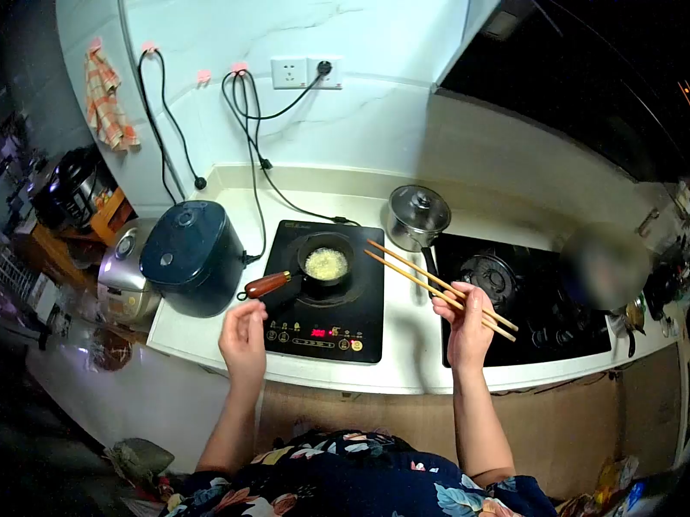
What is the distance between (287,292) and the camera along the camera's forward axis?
1.826ft

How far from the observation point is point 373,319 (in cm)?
54.0

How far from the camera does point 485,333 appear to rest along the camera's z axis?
1.053ft

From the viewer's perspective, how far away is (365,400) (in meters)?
1.13

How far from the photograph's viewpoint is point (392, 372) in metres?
0.52

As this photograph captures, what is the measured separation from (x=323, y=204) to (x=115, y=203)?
0.68 metres

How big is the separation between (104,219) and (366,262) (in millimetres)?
797

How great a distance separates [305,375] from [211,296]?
25.7cm

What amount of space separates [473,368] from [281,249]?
0.48 meters

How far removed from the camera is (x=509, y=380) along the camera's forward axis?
1.552 feet

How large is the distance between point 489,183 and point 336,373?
68.7cm

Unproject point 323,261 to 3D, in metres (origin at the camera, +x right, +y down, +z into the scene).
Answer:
(-0.049, 0.007, 0.600)

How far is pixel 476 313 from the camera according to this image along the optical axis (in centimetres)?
32.7

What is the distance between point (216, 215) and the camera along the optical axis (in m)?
0.52

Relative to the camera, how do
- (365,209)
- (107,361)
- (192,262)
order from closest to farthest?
(192,262), (365,209), (107,361)

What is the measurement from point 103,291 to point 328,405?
1.04 metres

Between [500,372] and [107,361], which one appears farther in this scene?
[107,361]

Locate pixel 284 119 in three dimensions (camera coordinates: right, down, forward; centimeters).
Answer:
(-15.7, -36.6, 61.5)

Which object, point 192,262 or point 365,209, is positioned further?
point 365,209

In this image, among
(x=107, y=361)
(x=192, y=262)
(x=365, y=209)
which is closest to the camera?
(x=192, y=262)

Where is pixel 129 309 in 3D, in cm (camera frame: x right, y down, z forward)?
(-54.6, 12.9, 50.1)

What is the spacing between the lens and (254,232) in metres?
0.71
